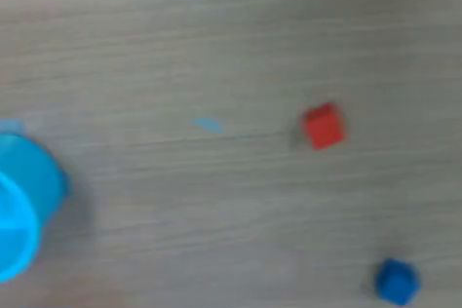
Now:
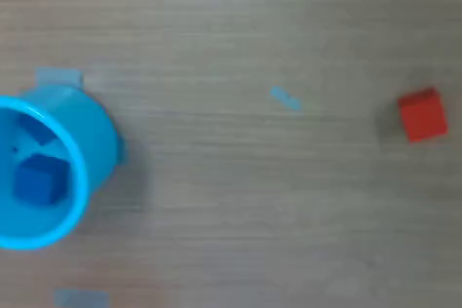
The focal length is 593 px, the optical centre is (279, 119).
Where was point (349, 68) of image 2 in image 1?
[259, 93]
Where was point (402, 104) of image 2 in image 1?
[306, 119]
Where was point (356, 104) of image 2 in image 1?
[268, 122]
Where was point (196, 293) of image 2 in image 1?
[150, 298]
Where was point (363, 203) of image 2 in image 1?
[285, 203]
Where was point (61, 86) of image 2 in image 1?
[4, 134]
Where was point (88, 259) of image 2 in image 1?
[48, 281]
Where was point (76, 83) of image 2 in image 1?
[18, 130]
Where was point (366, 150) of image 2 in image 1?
[282, 159]
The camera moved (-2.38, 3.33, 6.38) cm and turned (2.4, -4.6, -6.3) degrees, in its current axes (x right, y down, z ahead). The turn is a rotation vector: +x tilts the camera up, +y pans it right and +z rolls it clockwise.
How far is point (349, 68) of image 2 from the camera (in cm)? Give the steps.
Match in image 1: (259, 93)
Lens distortion: small
Corrected for the turn = (259, 93) rotated by (-2.4, 4.6, 6.3) degrees = (308, 118)
Shift in y = 118 - 68 = 50 px
Pixels from centre = 118 - 119 = -1 px
Depth = (focal length * move down - pixels from centre * move ahead) / shift = (593 * 3.33 - (-1) * 6.38) / 50 = (1974.69 - (-6.38)) / 50 = 1981.07 / 50 = 39.6 cm
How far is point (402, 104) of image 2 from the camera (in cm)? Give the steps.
Match in image 1: (306, 119)
Lens distortion: small
Corrected for the turn = (306, 119) rotated by (-2.4, 4.6, 6.3) degrees = (352, 150)
Shift in x = 352 - 402 = -50 px
Pixels from centre = 352 - 279 = 73 px
Depth = (focal length * move right - pixels from centre * move ahead) / shift = (593 * (-2.38) - 73 * 6.38) / (-50) = (-1411.34 - 465.74) / (-50) = -1877.08 / (-50) = 37.5 cm
